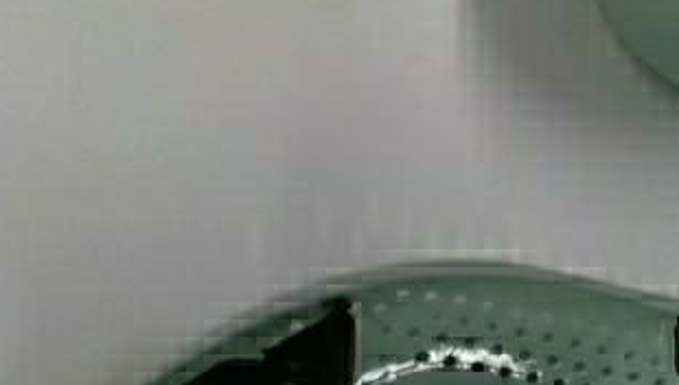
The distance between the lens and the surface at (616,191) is twenty-one centimetres.
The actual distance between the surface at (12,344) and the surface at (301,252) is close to nine centimetres.
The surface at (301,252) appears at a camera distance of twenty-one centimetres.
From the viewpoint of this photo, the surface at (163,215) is twenty centimetres away.
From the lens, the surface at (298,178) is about twenty centimetres away.
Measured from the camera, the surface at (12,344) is twenty-one centimetres away.
